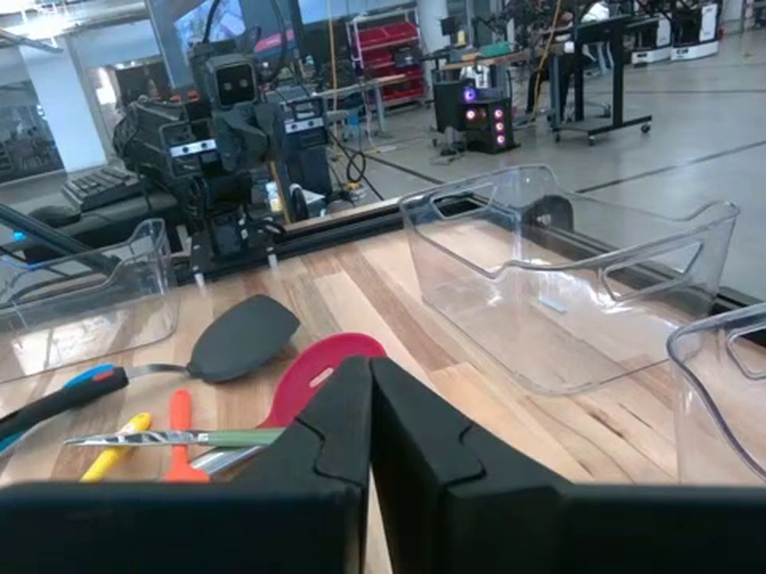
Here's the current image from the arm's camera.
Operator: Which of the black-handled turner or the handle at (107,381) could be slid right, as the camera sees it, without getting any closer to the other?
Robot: the black-handled turner
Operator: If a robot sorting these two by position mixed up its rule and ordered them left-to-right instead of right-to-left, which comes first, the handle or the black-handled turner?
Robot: the handle
